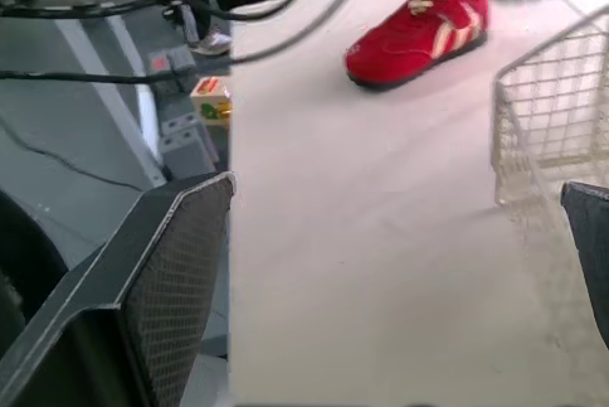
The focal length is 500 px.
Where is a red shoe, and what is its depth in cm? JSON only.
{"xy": [441, 23], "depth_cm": 48.0}
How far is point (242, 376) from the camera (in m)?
0.300
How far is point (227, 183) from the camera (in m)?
0.101
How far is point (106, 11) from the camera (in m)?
0.309
